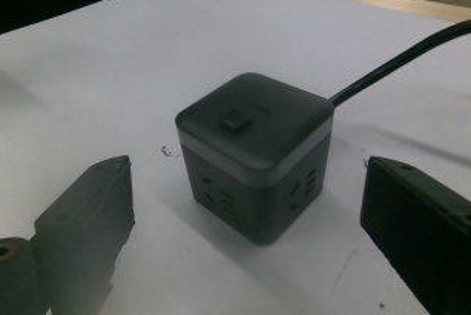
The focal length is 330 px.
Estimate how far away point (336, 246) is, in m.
0.166
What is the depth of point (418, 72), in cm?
26.7
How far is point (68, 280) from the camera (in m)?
0.067
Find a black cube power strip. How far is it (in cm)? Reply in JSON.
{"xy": [255, 128], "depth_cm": 14.9}
